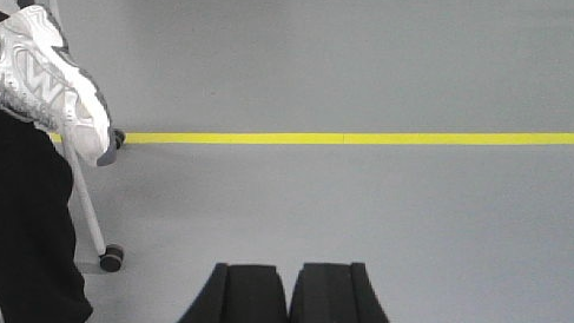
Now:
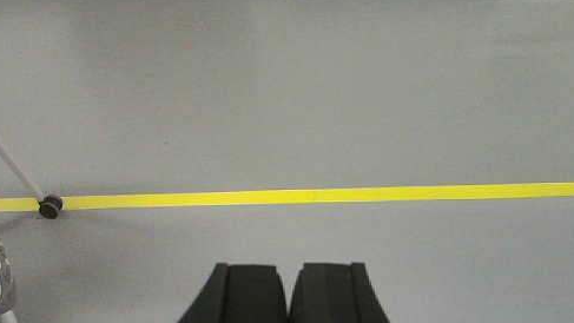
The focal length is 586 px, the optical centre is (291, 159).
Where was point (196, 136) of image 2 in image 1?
[239, 88]
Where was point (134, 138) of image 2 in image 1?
[185, 89]
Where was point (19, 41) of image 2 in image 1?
[80, 7]
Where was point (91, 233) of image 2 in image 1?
[149, 161]
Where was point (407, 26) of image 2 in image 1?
[436, 1]
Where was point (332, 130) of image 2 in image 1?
[362, 86]
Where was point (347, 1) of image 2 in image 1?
out of view
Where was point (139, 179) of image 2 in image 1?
[189, 121]
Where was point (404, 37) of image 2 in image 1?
[433, 10]
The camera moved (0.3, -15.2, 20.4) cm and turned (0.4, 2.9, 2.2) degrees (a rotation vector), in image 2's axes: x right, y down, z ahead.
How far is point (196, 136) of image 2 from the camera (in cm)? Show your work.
Match in image 1: (239, 88)
Lens distortion: small
Corrected for the turn = (239, 88) rotated by (-0.4, -2.9, -2.2) degrees = (206, 94)
Disparity in y = 94 - 136 = -42 px
Pixels from centre = 94 - 159 = -65 px
Depth = (focal length * move down - pixels from centre * move ahead) / disparity = (586 * (-15.2) - (-65) * 20.4) / (-42) = (-8907.2 - (-1326)) / (-42) = -7581.2 / (-42) = 180.5 cm
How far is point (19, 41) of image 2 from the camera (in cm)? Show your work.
Match in image 1: (80, 7)
Lens distortion: small
Corrected for the turn = (80, 7) rotated by (-0.4, -2.9, -2.2) degrees = (40, 17)
Disparity in y = 17 - 41 = -24 px
Pixels from centre = 17 - 159 = -142 px
Depth = (focal length * move down - pixels from centre * move ahead) / disparity = (586 * (-15.2) - (-142) * 20.4) / (-24) = (-8907.2 - (-2896.8)) / (-24) = -6010.4 / (-24) = 250.4 cm
